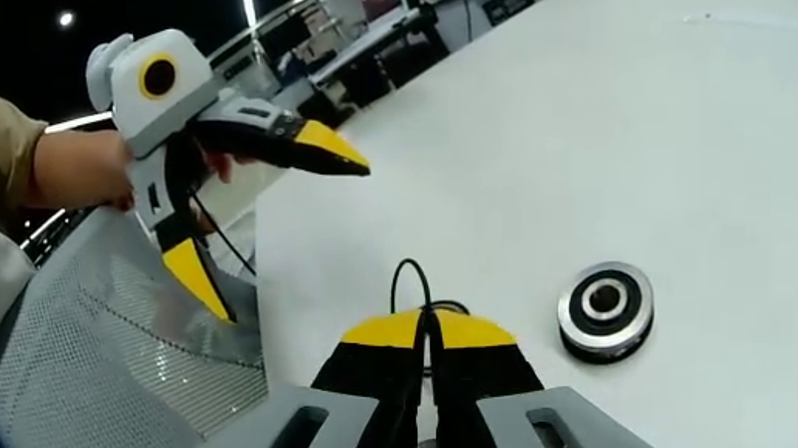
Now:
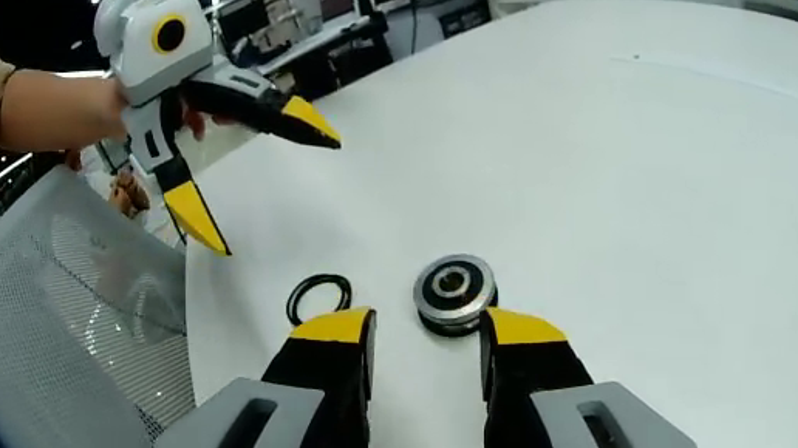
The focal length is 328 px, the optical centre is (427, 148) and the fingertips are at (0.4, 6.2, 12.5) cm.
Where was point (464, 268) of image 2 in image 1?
[617, 281]
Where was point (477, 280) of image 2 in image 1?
[634, 295]
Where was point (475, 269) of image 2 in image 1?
[630, 283]
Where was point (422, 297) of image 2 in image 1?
[568, 317]
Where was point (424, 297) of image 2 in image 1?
[570, 318]
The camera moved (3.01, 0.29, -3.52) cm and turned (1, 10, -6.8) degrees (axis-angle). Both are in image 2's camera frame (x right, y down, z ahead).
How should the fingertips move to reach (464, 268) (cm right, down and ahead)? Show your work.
Match in image 1: (617, 281)
Lens distortion: too large to triangulate
Depth by eye ≈ 15.8 cm
Right of the camera ≈ 1.9 cm
Down from the camera ≈ 6.1 cm
From the fingertips = (right, down, depth) - fingertips = (1.9, 6.1, 15.8) - (0.4, 6.2, 12.5) = (1.5, -0.1, 3.3) cm
Between the fingers? no
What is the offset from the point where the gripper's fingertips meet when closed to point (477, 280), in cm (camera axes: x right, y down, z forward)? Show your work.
Match in image 1: (634, 295)
Lens distortion: too large to triangulate
Depth by eye ≈ 15.1 cm
Right of the camera ≈ 2.4 cm
Down from the camera ≈ 6.5 cm
From the fingertips = (right, down, depth) - fingertips = (2.4, 6.5, 15.1) - (0.4, 6.2, 12.5) = (2.0, 0.3, 2.6) cm
Between the fingers? no
